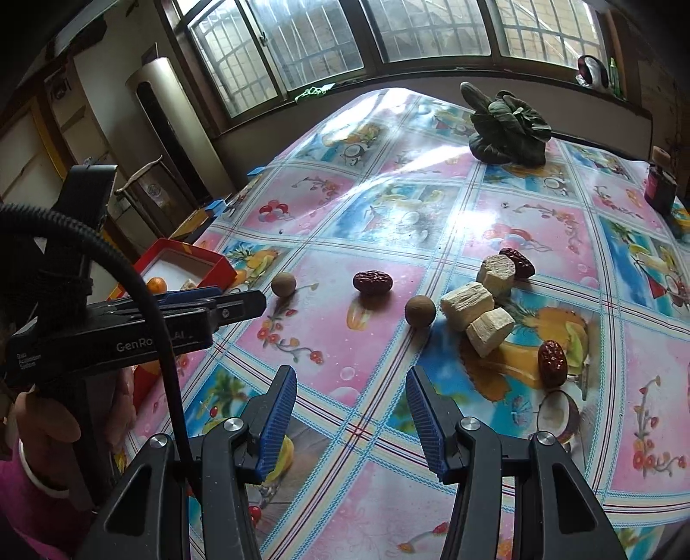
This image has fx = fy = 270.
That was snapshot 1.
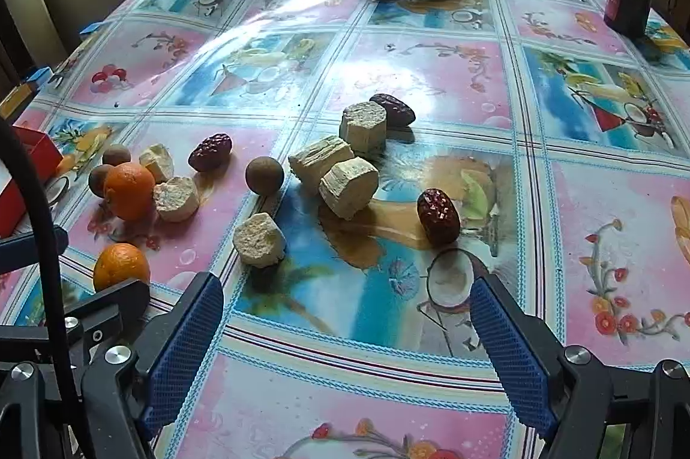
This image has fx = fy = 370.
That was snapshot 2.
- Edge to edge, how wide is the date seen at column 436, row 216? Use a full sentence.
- The date seen at column 436, row 216 is approximately 1.8cm in width.
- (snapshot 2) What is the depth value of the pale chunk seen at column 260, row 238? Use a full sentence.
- The distance between the lens and the pale chunk seen at column 260, row 238 is 17.1cm.
